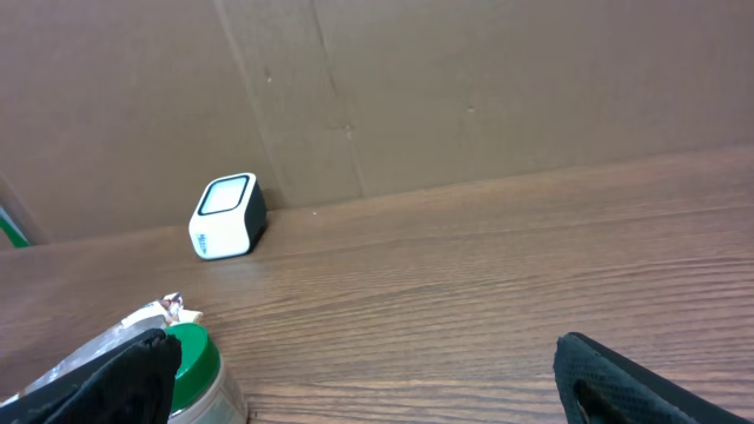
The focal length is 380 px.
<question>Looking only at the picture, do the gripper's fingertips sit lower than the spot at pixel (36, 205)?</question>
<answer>yes</answer>
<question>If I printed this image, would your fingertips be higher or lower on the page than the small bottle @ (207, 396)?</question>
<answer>higher</answer>
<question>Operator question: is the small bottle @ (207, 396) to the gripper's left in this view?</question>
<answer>yes</answer>
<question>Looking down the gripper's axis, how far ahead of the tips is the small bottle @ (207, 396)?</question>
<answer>approximately 0.108 meters</answer>
